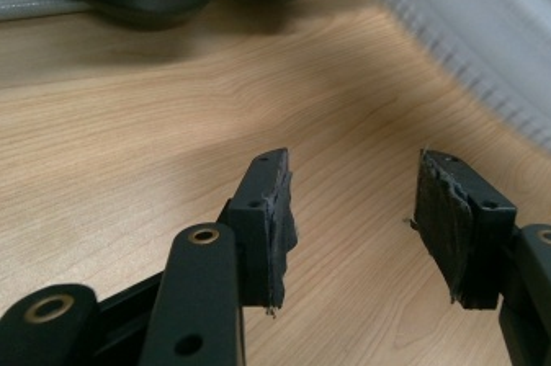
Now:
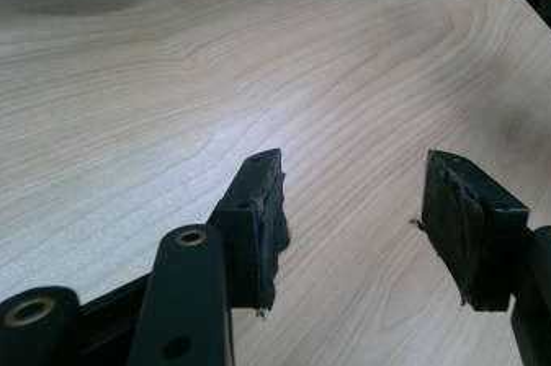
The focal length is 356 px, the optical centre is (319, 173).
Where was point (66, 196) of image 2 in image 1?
[131, 206]
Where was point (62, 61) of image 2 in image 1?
[134, 92]
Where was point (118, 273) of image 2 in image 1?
hidden
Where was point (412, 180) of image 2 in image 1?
hidden
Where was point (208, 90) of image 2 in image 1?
[250, 123]
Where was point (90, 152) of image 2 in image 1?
[152, 170]
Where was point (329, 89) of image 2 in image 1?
[353, 127]
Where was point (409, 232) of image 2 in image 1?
[420, 261]
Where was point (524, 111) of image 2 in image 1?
[530, 156]
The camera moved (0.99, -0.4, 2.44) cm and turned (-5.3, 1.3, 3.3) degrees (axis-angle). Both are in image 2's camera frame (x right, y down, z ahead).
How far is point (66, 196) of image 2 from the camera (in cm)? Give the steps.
Match in image 1: (131, 206)
Lens distortion: small
Corrected for the turn = (131, 206) rotated by (5.3, -1.3, -3.3) degrees = (123, 184)
Shift in x = 123 - 66 = 57 px
Pixels from centre = 123 - 319 = -196 px
Depth = (focal length * move right - pixels from centre * move ahead) / shift = (356 * 0.99 - (-196) * 2.44) / 57 = (352.44 - (-478.24)) / 57 = 830.68 / 57 = 14.6 cm
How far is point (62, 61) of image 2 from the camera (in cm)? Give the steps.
Match in image 1: (134, 92)
Lens distortion: small
Corrected for the turn = (134, 92) rotated by (5.3, -1.3, -3.3) degrees = (113, 67)
Shift in x = 113 - 62 = 51 px
Pixels from centre = 113 - 319 = -206 px
Depth = (focal length * move right - pixels from centre * move ahead) / shift = (356 * 0.99 - (-206) * 2.44) / 51 = (352.44 - (-502.64)) / 51 = 855.08 / 51 = 16.8 cm
